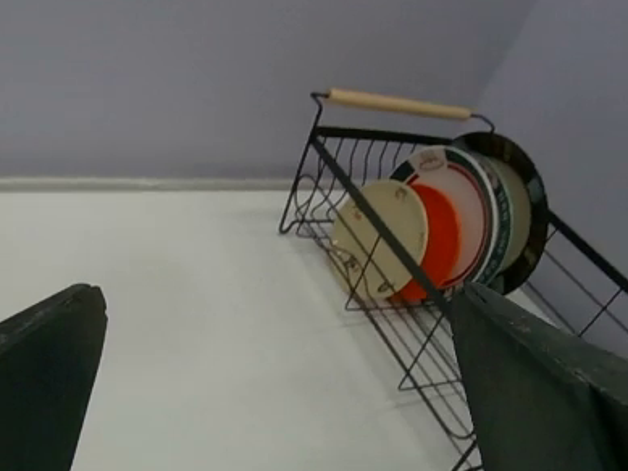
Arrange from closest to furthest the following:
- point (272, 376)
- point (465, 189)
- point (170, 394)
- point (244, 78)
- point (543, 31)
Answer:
point (170, 394), point (272, 376), point (465, 189), point (244, 78), point (543, 31)

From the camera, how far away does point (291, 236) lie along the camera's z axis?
2.794ft

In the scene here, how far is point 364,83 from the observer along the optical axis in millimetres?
943

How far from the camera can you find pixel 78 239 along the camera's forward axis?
69.0 centimetres

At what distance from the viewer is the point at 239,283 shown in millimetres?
735

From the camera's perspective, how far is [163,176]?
2.853 ft

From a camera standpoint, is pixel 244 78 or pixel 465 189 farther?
pixel 244 78

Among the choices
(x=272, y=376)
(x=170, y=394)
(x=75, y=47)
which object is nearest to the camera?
(x=170, y=394)

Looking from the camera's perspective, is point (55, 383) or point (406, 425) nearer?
point (55, 383)

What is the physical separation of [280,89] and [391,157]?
234mm

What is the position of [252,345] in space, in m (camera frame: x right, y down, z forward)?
(-0.065, 0.115, 0.662)

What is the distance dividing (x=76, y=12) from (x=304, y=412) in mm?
482

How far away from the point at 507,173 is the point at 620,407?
741 millimetres

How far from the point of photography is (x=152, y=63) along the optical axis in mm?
751

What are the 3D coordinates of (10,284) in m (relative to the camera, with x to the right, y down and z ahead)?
(-0.294, 0.048, 0.604)

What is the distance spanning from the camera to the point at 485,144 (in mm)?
815

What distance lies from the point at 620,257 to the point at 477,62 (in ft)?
1.25

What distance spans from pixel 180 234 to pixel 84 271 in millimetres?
137

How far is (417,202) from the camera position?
738 millimetres

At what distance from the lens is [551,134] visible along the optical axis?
0.98 m

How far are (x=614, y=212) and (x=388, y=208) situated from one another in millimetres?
369

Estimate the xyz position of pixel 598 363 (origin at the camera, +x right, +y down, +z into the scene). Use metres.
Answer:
(0.042, 0.019, 0.094)

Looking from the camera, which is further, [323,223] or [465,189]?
[323,223]
